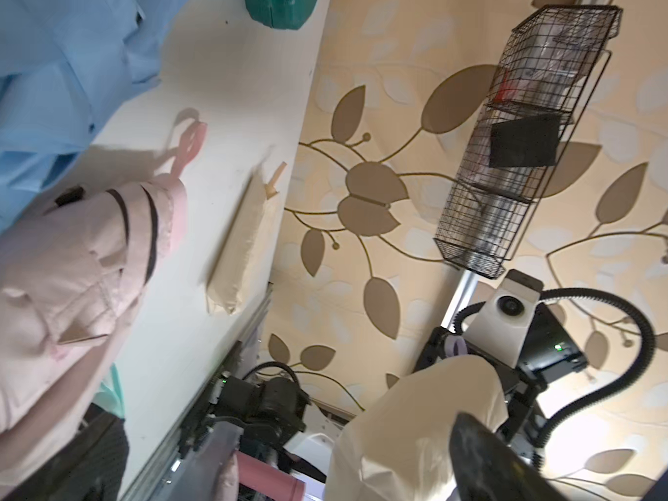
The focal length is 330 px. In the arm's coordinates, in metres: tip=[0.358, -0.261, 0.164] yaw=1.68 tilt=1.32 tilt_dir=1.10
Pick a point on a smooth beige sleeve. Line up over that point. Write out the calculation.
Smooth beige sleeve: at (389, 483)
Spot straight below the gripper: (7, 330)
Offset right in the picture ≈ -0.002 m
Offset up in the picture ≈ -0.077 m
Picture right, in the arm's axes = (cos(yaw), sin(yaw)) = (cos(1.68), sin(1.68)) = (-0.109, 0.994)
Picture up, in the arm's axes = (-sin(yaw), cos(yaw)) = (-0.994, -0.109)
Move = offset right * picture right + offset up * picture up = -0.002 * (-0.109, 0.994) + (-0.077) * (-0.994, -0.109) = (0.077, 0.006) m
Target = tip + move = (0.358, -0.261) + (0.077, 0.006) = (0.435, -0.255) m
Distance to move = sqrt(0.077^2 + 0.006^2) = 0.077 m
Already lined up (within 0.02 m)? 0.077 >= 0.02, so no
